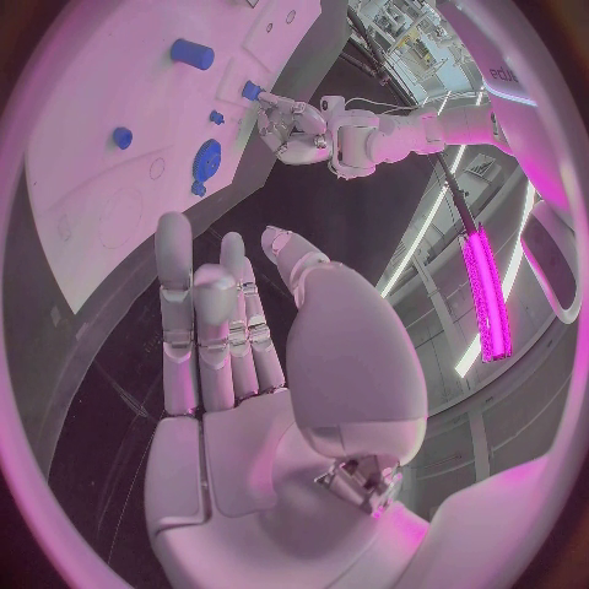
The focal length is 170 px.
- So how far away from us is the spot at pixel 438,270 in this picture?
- approx. 1867 mm
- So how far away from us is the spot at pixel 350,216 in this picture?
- approx. 881 mm
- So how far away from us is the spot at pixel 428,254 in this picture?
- approx. 2146 mm
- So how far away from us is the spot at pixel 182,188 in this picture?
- approx. 215 mm
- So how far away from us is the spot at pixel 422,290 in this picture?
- approx. 2155 mm
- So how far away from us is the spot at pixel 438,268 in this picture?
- approx. 1876 mm
